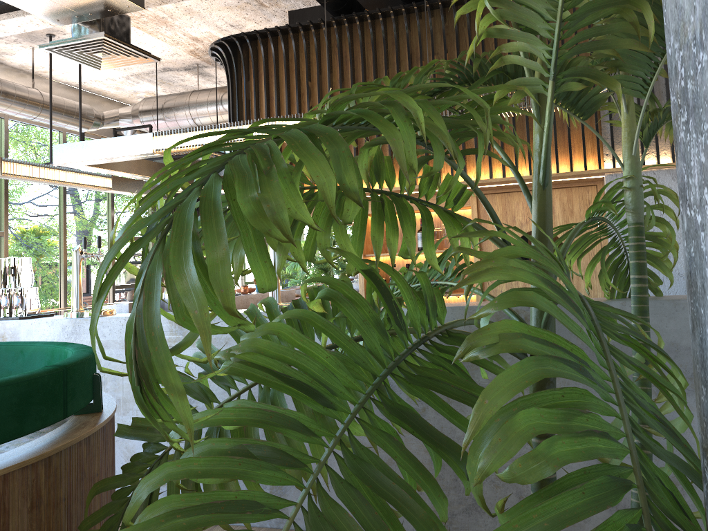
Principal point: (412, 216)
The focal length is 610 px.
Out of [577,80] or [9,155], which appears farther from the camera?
[9,155]

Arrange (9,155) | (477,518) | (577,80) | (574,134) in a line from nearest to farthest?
(577,80) < (477,518) < (574,134) < (9,155)

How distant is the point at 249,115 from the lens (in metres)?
5.42

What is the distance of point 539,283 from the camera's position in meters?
1.04

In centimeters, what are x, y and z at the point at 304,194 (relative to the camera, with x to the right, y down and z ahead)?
(-31, -6, 178)

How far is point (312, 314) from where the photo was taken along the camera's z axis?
4.76 feet

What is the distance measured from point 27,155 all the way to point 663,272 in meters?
8.86

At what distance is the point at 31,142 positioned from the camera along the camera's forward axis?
8.85 meters

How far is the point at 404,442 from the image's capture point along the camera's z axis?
3.25 metres

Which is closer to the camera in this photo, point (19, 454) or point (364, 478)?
point (364, 478)

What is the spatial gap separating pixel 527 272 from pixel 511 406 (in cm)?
23

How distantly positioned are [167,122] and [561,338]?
865 cm

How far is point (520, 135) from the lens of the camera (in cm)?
475

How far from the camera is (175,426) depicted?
91 cm

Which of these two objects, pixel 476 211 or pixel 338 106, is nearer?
pixel 338 106

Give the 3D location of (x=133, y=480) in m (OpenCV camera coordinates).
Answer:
(-0.79, 0.75, 1.74)

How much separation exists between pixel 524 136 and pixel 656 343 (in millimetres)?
2198

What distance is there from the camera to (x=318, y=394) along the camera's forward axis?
1.30m

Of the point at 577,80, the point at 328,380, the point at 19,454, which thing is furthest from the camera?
the point at 577,80

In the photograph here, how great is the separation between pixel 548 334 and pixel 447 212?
2.85 ft

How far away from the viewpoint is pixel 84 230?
9666 millimetres

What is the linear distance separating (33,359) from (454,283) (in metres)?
1.89

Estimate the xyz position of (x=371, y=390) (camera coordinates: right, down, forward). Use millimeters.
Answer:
(-90, 388, 1364)
